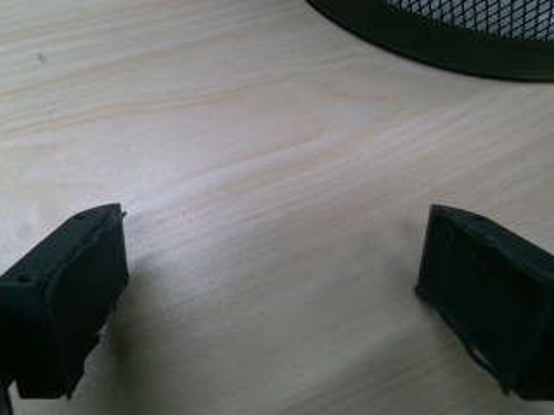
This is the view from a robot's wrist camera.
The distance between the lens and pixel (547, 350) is 65 mm.
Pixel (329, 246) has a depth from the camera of 111 mm.
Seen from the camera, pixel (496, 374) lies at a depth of 73 mm.
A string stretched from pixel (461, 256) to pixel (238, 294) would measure 54 mm.
